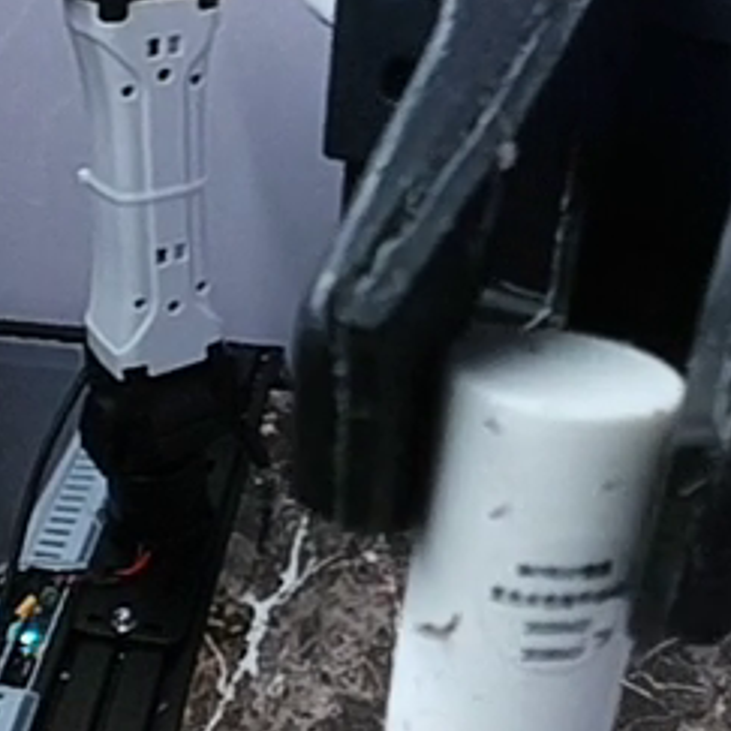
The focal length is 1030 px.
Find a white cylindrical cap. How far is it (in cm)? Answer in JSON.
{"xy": [509, 648], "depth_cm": 6.3}
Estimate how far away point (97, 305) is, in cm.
50.3
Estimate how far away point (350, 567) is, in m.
0.621
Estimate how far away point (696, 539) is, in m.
0.053
